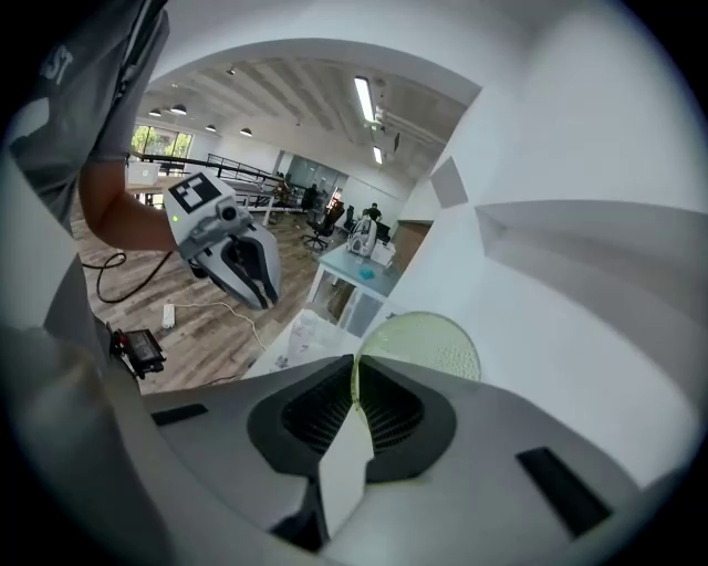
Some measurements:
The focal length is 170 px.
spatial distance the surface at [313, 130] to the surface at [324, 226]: 374 centimetres
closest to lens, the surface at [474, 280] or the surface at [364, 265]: the surface at [474, 280]
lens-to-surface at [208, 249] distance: 16 centimetres
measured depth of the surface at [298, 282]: 225 centimetres
